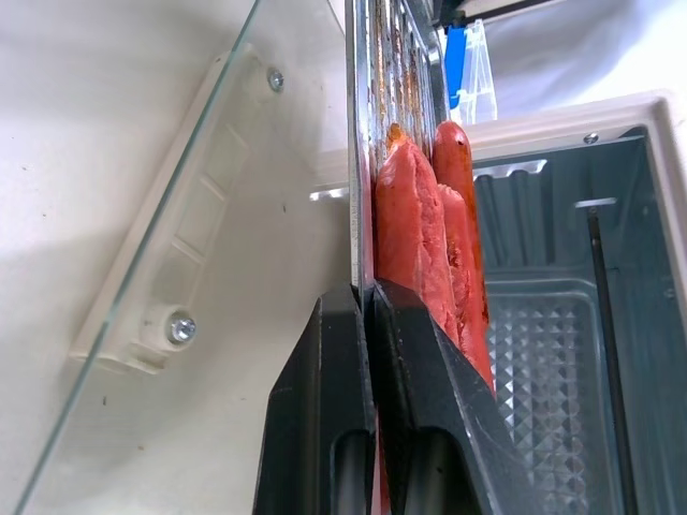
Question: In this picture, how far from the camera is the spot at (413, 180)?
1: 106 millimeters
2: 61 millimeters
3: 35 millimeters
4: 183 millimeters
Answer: 1

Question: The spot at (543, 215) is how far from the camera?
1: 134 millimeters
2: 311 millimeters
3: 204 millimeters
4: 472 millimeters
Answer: 2

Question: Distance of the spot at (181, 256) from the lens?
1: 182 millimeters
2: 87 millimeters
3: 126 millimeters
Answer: 1

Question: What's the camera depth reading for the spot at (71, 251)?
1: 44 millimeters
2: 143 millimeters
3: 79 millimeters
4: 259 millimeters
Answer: 2

